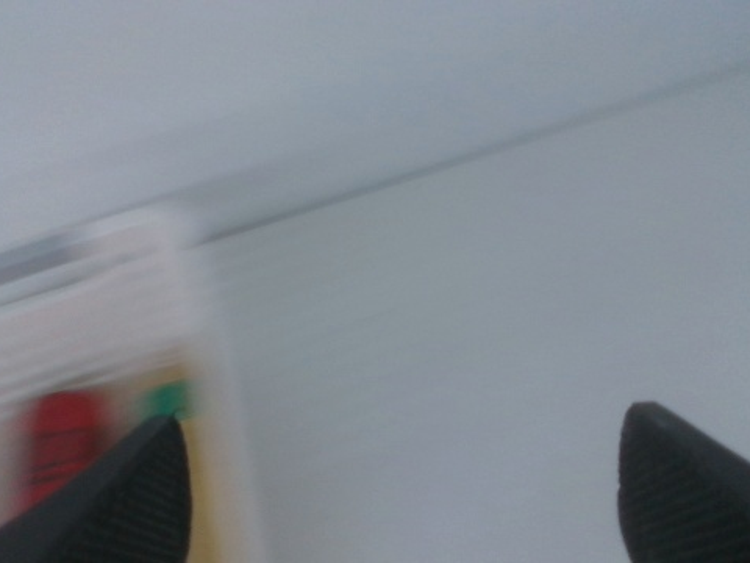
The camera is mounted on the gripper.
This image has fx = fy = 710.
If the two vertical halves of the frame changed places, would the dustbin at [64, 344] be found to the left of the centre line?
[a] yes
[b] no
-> [b] no
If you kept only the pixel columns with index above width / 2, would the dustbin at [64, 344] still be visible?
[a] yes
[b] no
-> [b] no
